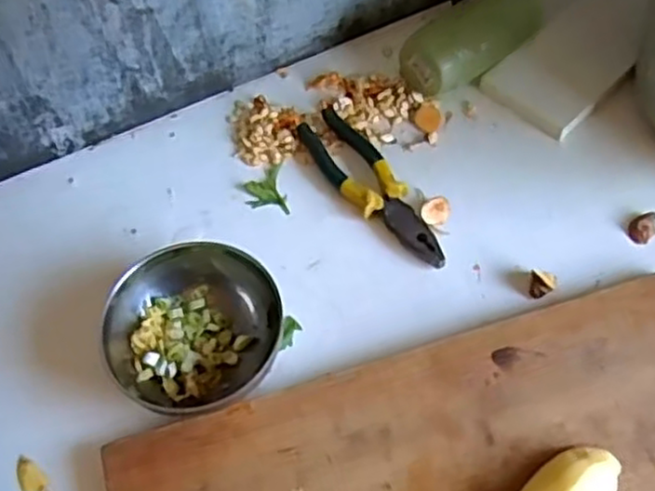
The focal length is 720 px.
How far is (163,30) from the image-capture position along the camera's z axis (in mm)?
662

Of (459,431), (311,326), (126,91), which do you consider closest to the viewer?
(459,431)

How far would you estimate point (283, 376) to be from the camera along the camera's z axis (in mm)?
594

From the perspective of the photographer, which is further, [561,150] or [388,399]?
[561,150]

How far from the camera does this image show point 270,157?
0.709m

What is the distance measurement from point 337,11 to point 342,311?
1.080 ft

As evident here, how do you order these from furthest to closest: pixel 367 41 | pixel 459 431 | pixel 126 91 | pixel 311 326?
pixel 367 41
pixel 126 91
pixel 311 326
pixel 459 431

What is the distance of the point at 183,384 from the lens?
57.4 centimetres

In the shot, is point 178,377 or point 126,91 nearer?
point 178,377

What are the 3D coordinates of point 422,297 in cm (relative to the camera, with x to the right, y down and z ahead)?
(8.2, 4.4, 62.5)

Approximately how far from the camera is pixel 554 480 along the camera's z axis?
19.84 inches

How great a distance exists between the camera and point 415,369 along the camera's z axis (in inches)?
22.55

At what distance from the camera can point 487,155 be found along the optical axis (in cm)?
70.6

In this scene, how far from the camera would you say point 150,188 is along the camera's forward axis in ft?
2.305

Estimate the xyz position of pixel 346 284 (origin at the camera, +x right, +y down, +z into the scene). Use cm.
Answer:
(1.7, 3.4, 63.5)

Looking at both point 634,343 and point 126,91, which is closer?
point 634,343

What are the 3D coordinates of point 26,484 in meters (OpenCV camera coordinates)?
(-0.235, 0.187, 0.555)

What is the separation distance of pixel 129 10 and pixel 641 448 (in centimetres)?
54.6

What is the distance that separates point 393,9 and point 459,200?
0.249m

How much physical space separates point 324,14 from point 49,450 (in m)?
0.493

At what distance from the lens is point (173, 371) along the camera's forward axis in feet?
1.898

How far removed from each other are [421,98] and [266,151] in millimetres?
165

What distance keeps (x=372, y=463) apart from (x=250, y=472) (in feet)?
0.297
